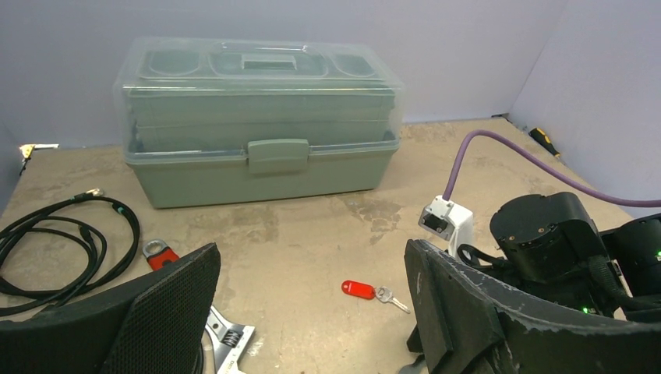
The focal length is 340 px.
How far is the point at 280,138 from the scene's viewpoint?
0.515 m

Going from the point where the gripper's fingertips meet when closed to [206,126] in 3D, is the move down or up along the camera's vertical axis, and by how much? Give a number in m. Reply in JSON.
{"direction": "up", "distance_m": 0.112}

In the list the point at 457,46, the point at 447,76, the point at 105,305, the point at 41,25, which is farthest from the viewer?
the point at 447,76

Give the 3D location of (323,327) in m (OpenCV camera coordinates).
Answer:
(-0.015, 0.181, 0.436)

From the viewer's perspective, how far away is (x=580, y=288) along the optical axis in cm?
26.9

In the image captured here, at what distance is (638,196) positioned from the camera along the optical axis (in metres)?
0.722

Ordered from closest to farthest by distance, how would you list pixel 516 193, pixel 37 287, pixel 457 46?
pixel 37 287
pixel 516 193
pixel 457 46

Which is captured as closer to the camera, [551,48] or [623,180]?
[623,180]

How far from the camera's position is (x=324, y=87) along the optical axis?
1.598ft

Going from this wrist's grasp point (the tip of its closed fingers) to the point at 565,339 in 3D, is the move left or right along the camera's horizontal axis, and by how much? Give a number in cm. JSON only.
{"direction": "right", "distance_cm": 4.2}

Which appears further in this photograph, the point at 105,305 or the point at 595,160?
the point at 595,160

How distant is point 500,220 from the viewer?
30.5cm

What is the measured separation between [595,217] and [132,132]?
849 mm

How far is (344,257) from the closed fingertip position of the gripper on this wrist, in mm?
385

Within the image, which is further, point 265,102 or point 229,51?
point 229,51

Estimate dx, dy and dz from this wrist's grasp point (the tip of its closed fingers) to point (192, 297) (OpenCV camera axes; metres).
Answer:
(-0.041, 0.012, -0.035)

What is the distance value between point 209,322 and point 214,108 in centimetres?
27.9

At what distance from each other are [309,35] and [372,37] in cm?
13.9

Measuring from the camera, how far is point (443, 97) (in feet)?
2.903

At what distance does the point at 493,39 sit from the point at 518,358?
0.922 m

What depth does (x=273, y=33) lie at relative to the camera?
2.107ft

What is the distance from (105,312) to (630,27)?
0.989m

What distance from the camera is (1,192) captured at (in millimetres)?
535

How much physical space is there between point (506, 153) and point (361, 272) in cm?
53.3

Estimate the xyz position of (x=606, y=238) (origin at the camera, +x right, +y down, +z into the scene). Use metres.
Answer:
(0.245, 0.045, 0.300)

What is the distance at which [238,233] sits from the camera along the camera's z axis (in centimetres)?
53.2

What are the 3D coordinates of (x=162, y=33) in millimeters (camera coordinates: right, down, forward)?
(-300, -270, 580)
